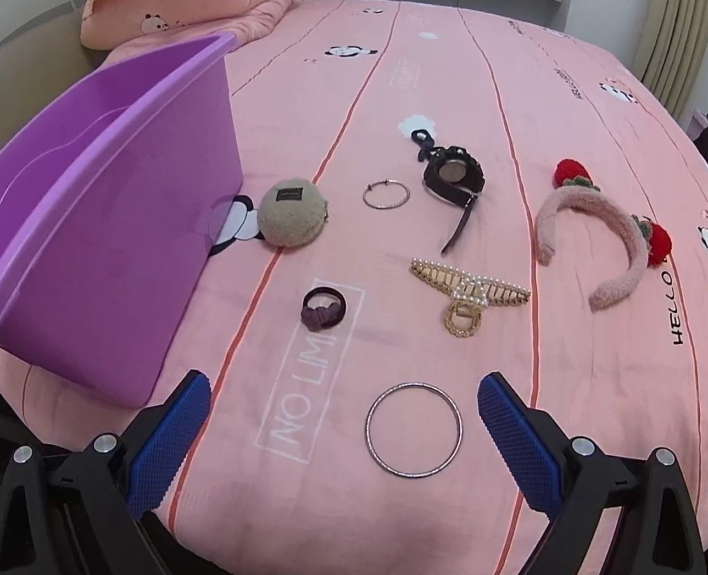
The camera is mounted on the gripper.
> With pixel (559, 359) as zero, what's the depth of the black watch at pixel (452, 176)?
about 4.4 in
> In the actual world, the purple tub at pixel (71, 209) is how far from the round beige pouch at pixel (291, 212)?
about 7.9 in
> Work out whether the purple tub at pixel (71, 209) or the round beige pouch at pixel (291, 212) is the more distant one.
the round beige pouch
> Tell me the distance from the viewpoint to pixel (224, 294).
about 11.6 in
> Please compare pixel (245, 135) and pixel (394, 447) and say which is nearer to the camera.
pixel (394, 447)
> Report the depth value at pixel (392, 512).
about 7.7 in
> Find the distance between pixel (357, 253) and the camera.
about 12.6 in
